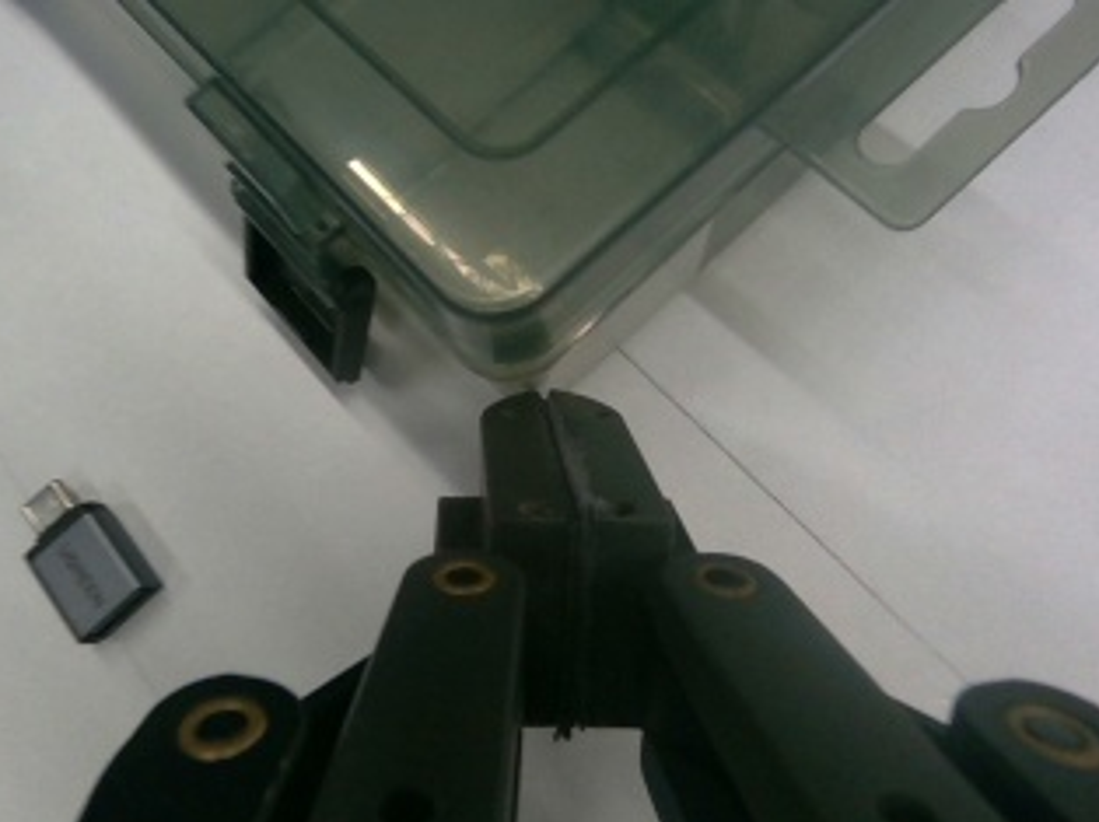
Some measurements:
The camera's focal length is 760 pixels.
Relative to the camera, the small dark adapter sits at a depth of 0.122m.
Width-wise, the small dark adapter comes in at 0.015m.
